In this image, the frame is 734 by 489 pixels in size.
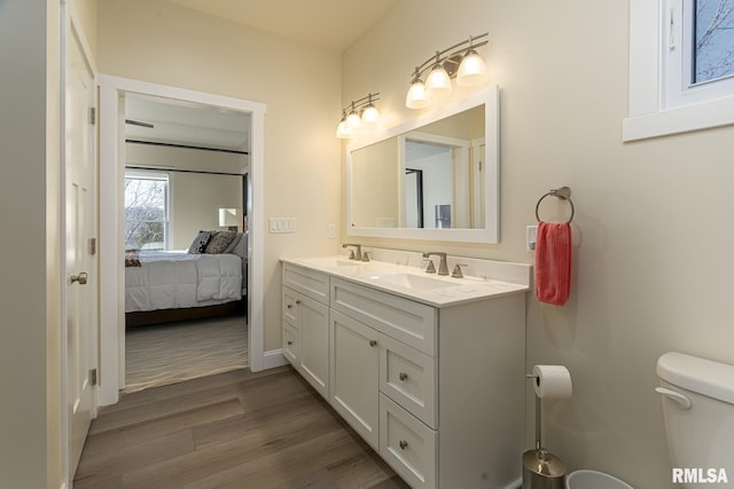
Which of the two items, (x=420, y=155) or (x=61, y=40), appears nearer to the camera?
(x=61, y=40)

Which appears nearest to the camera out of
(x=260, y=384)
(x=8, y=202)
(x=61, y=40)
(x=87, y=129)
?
(x=8, y=202)

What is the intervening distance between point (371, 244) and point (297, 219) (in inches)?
25.5

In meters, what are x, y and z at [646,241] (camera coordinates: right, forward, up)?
(0.96, 1.22, 0.01)

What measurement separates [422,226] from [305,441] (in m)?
1.35

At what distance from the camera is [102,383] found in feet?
7.25

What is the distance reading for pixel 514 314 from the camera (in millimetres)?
1533

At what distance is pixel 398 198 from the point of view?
240 cm

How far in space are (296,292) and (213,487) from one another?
122cm

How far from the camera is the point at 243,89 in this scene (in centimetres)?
264

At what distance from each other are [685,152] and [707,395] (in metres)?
0.72

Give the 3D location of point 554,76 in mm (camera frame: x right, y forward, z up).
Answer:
(776, 1468, 698)

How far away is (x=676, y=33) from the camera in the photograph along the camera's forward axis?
1178mm

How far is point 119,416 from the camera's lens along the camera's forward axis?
209 cm

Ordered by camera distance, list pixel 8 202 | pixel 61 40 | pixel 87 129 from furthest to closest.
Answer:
pixel 87 129 > pixel 61 40 > pixel 8 202

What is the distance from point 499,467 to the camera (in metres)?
1.44

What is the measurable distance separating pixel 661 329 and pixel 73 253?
234cm

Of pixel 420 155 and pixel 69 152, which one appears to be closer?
pixel 69 152

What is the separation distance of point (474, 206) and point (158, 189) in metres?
5.91

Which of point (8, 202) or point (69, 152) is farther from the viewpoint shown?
point (69, 152)

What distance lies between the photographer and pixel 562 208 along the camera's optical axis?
1.46m

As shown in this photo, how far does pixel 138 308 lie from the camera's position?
356 cm

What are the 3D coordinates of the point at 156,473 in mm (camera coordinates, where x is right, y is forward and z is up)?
(-953, 1606, -1039)
